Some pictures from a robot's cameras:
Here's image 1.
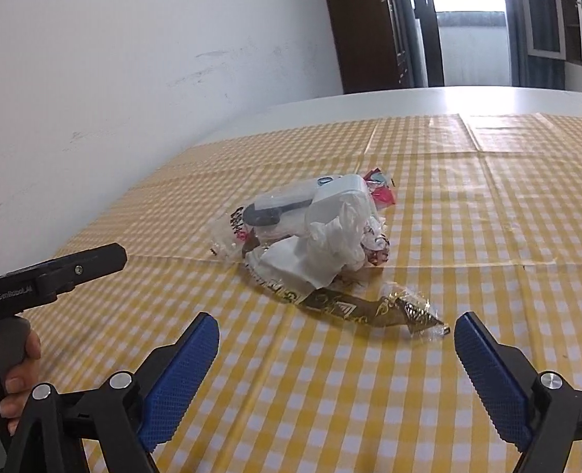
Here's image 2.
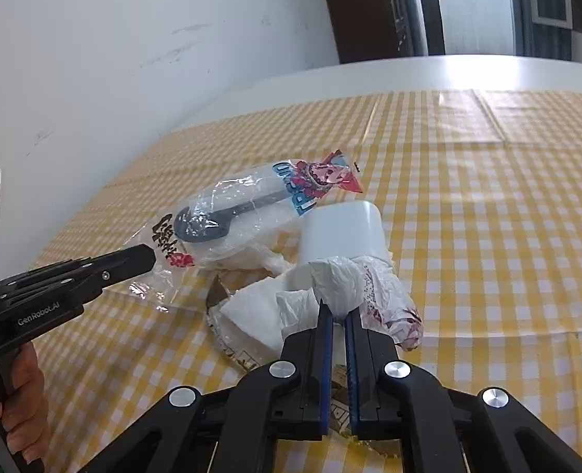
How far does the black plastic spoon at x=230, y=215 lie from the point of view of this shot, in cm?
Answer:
21.6
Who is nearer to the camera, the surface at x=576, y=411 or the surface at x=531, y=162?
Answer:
surface at x=576, y=411
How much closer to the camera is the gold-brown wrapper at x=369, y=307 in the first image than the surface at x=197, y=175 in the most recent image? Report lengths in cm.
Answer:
26.0
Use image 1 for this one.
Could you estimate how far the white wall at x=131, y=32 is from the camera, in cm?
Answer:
70.6
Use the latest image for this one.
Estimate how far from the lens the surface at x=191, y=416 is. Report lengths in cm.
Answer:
6.4
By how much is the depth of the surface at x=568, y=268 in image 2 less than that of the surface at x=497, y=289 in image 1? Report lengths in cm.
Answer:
4.3
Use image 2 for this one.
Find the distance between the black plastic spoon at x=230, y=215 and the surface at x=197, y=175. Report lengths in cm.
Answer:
31.0
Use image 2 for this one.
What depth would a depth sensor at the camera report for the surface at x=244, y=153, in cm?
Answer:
50.4
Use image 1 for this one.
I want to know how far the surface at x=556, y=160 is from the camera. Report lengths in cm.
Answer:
34.5
